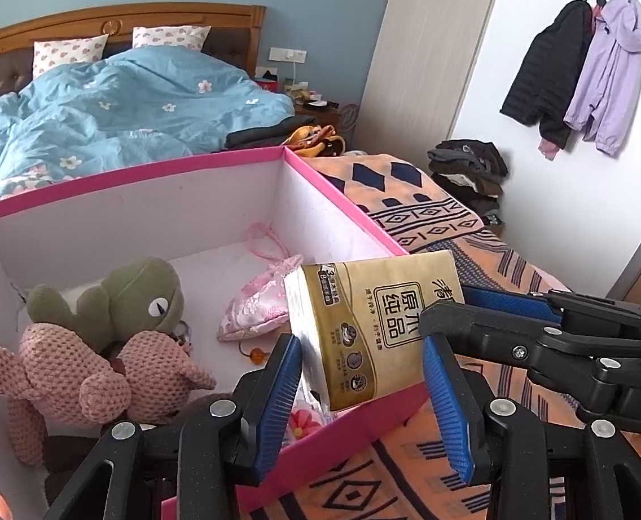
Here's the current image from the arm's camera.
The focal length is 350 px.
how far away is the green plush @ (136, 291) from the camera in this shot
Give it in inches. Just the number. 8.6
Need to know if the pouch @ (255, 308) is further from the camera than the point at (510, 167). Nope.
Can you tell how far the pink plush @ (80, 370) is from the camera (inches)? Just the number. 5.6
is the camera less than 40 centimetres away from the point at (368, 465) Yep.
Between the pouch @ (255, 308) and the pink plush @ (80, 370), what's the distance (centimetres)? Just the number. 12.9
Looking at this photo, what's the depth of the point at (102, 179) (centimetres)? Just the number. 23.4
